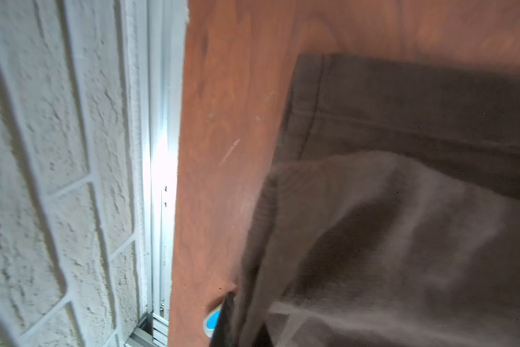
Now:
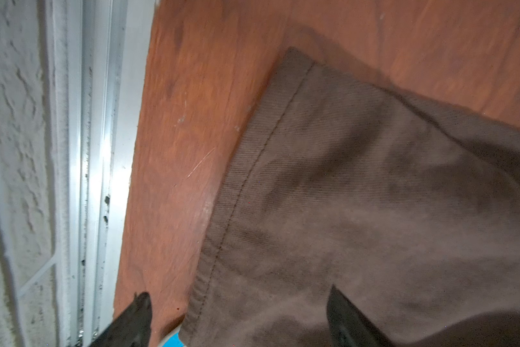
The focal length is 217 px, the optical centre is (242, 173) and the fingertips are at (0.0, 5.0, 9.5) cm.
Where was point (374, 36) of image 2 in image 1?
[391, 4]
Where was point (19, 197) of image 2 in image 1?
[108, 184]
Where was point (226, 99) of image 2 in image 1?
[246, 92]
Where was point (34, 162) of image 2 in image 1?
[117, 159]
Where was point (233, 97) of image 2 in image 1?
[252, 89]
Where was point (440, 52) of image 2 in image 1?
[484, 5]
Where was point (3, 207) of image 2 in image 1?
[98, 190]
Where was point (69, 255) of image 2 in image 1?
[144, 235]
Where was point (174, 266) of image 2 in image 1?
[214, 248]
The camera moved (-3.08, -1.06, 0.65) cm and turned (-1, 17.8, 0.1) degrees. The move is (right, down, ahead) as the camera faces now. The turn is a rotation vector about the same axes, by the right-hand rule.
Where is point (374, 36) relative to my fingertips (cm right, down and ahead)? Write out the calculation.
Same point in image 1: (391, 4)
Lens distortion: small
Corrected for the turn = (391, 4) rotated by (1, -17.8, -0.1) degrees = (308, 22)
Parallax in x = 308 - 374 = -66 px
Pixels from centre = 308 - 242 = 66 px
Depth = (focal length * move right - pixels from centre * move ahead) / parallax = (217 * (-3.08) - 66 * 0.65) / (-66) = (-668.36 - 42.9) / (-66) = -711.26 / (-66) = 10.8 cm
Right of the camera: about 6.6 cm
Down from the camera: about -6.4 cm
Offset = (right, down, depth) - fingertips = (6.6, -6.4, 10.8) - (0.0, 5.0, 9.5) = (6.6, -11.4, 1.3) cm
If I closed now, would that point be between the fingertips? no
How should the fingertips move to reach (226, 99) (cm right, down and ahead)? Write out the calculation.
Same point in image 1: (246, 92)
Lens distortion: small
Corrected for the turn = (246, 92) rotated by (1, -17.8, -0.1) degrees = (176, 84)
Parallax in x = 176 - 226 = -50 px
Pixels from centre = 176 - 242 = -66 px
Depth = (focal length * move right - pixels from centre * move ahead) / parallax = (217 * (-3.08) - (-66) * 0.65) / (-50) = (-668.36 - (-42.9)) / (-50) = -625.46 / (-50) = 12.5 cm
Right of the camera: about -0.9 cm
Down from the camera: about -4.0 cm
Offset = (right, down, depth) - fingertips = (-0.9, -4.0, 12.5) - (0.0, 5.0, 9.5) = (-0.9, -9.0, 3.0) cm
If I closed now, would that point be between the fingertips? no
